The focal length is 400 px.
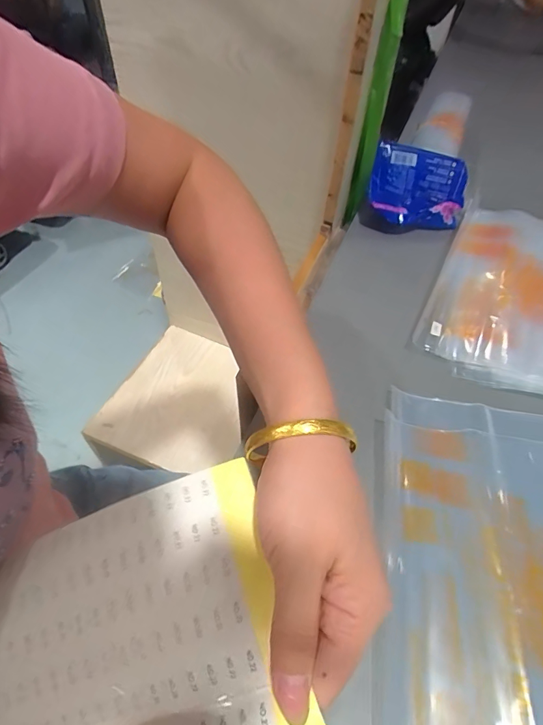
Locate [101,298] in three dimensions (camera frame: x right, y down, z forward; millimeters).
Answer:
(-645, -244, 1537)

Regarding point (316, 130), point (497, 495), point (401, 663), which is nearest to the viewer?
point (401, 663)

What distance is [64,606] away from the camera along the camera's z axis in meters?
0.206

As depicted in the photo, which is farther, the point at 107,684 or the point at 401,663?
the point at 401,663

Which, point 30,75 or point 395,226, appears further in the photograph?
point 395,226

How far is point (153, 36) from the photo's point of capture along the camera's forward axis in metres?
0.534

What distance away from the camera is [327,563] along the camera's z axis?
167 millimetres

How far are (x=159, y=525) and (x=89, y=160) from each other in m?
0.205

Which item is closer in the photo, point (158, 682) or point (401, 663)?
point (158, 682)

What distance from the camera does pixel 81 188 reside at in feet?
0.793

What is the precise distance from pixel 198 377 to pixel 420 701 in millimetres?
677

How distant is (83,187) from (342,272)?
14.55 inches

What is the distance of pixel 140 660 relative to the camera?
0.191 m

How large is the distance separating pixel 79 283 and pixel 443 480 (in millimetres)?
1566

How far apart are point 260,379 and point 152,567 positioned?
0.110 m

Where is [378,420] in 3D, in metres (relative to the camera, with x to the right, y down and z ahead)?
(0.101, 0.055, 0.382)

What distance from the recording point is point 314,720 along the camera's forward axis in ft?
0.549

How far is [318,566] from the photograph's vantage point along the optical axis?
6.54 inches

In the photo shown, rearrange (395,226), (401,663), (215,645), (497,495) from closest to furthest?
(215,645) → (401,663) → (497,495) → (395,226)

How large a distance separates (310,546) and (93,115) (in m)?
0.252

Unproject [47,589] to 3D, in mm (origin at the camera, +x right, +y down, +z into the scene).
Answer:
(-117, 118, 211)

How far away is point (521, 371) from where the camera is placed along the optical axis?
15.92 inches

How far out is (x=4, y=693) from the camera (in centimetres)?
20.4
